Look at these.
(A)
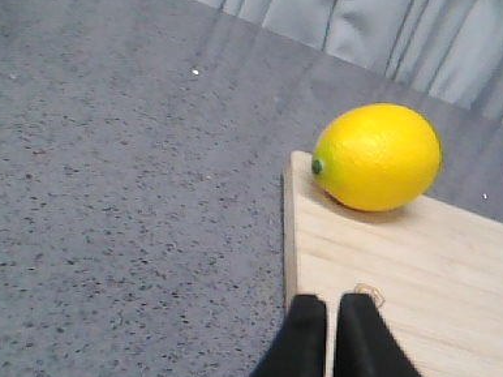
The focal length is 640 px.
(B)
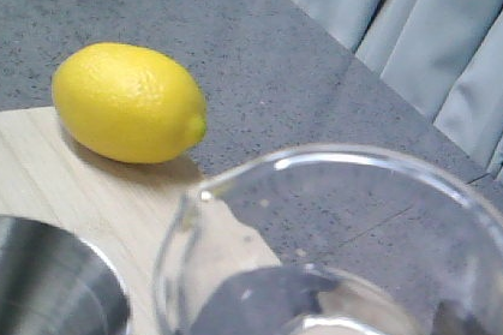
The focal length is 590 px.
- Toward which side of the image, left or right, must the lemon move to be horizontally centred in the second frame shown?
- Right.
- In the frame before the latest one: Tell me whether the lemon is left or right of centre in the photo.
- Right.
